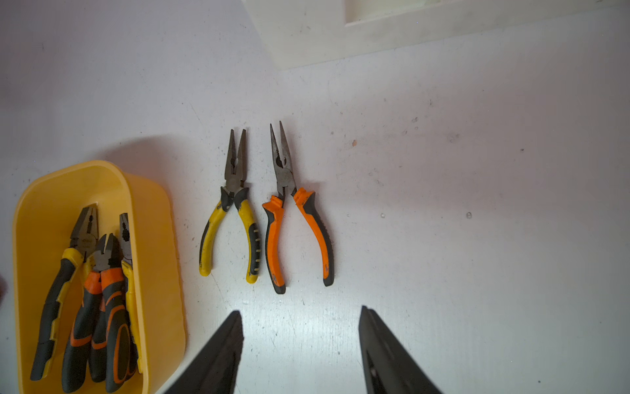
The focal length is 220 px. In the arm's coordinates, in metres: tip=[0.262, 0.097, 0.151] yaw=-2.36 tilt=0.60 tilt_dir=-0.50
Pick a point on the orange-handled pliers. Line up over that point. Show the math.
Orange-handled pliers: pixel (305, 197)
Spot straight below the gripper: (333, 265)
Gap right in the picture ≈ -0.026 m
Gap up in the picture ≈ 0.063 m
Picture right, in the arm's axes = (cos(yaw), sin(yaw)) = (cos(-2.36), sin(-2.36)) = (-0.710, -0.704)
Picture up, in the arm's axes = (-sin(yaw), cos(yaw)) = (0.704, -0.710)
Move = gap right · picture right + gap up · picture up = -0.026 · (-0.710, -0.704) + 0.063 · (0.704, -0.710) = (0.063, -0.026) m
New position = tip + move = (0.262, 0.097) + (0.063, -0.026) = (0.325, 0.071) m
Length of the move = √(0.063² + (-0.026)²) = 0.068 m
Already lined up (within 0.02 m)? 0.068 ≥ 0.02, so no
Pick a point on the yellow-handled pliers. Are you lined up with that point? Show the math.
Yellow-handled pliers: pixel (233, 192)
Spot straight below the gripper: (333, 265)
Gap right in the picture ≈ -0.114 m
Gap up in the picture ≈ 0.072 m
Picture right, in the arm's axes = (cos(yaw), sin(yaw)) = (cos(-2.36), sin(-2.36)) = (-0.710, -0.704)
Picture up, in the arm's axes = (-sin(yaw), cos(yaw)) = (0.704, -0.710)
Move = gap right · picture right + gap up · picture up = -0.114 · (-0.710, -0.704) + 0.072 · (0.704, -0.710) = (0.132, 0.029) m
New position = tip + move = (0.262, 0.097) + (0.132, 0.029) = (0.394, 0.126) m
Length of the move = √(0.132² + 0.029²) = 0.135 m
Lined up (within 0.02 m)? 0.135 ≥ 0.02, so no
